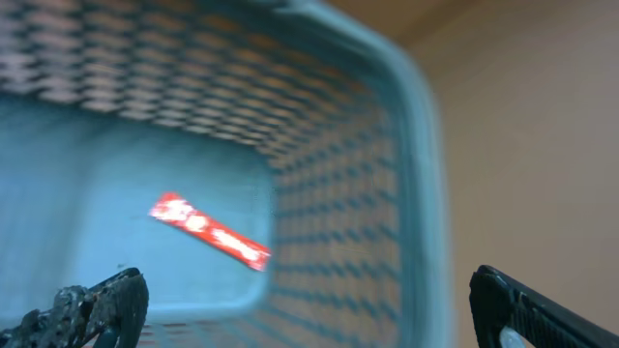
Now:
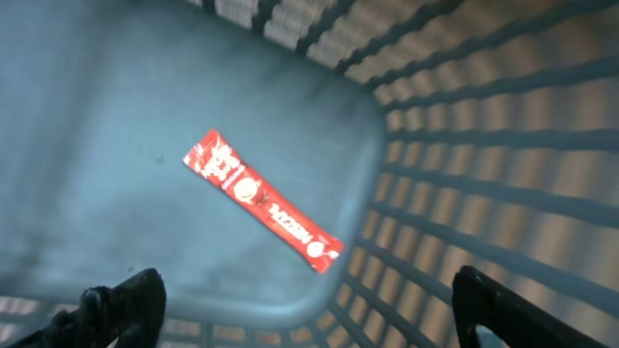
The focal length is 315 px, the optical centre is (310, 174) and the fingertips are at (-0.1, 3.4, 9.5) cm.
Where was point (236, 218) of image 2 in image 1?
[193, 245]
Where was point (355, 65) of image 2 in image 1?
[242, 135]
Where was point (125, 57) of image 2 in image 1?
[104, 159]
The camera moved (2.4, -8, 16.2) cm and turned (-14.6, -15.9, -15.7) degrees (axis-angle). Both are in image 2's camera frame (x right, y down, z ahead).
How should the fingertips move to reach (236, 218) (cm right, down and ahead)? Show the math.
In image 1: (193, 245)
Lens distortion: small
With the camera's turn undone = (193, 245) rotated by (14.6, 15.9, 15.7) degrees = (283, 142)
Disparity in y = 142 - 218 = -76 px
Pixels from centre = 142 - 174 = -32 px
Depth = (focal length * move down - pixels from centre * move ahead) / disparity = (315 * (-8) - (-32) * 16.2) / (-76) = (-2520 - (-518.4)) / (-76) = -2001.6 / (-76) = 26.3 cm
Right of the camera = (x - centre x) * depth / focal length = (236 - 310) * 26.3 / 315 = -6.2 cm
Down from the camera = (y - centre y) * depth / focal length = (218 - 174) * 26.3 / 315 = 3.7 cm
Offset = (right, down, depth) - fingertips = (-6.2, 3.7, 26.3) - (-0.1, 3.4, 9.5) = (-6.1, 0.3, 16.8) cm
Between the fingers? no
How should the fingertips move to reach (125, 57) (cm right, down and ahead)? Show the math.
In image 1: (104, 159)
Lens distortion: small
With the camera's turn undone = (104, 159) rotated by (14.6, 15.9, 15.7) degrees = (224, 42)
Disparity in x = 224 - 125 = 99 px
Pixels from centre = 224 - 310 = -86 px
Depth = (focal length * move right - pixels from centre * move ahead) / disparity = (315 * 2.4 - (-86) * 16.2) / 99 = (756 - (-1393.2)) / 99 = 2149.2 / 99 = 21.7 cm
Right of the camera: about -12.9 cm
Down from the camera: about -8.2 cm
Offset = (right, down, depth) - fingertips = (-12.9, -8.2, 21.7) - (-0.1, 3.4, 9.5) = (-12.8, -11.6, 12.2) cm
Between the fingers? no
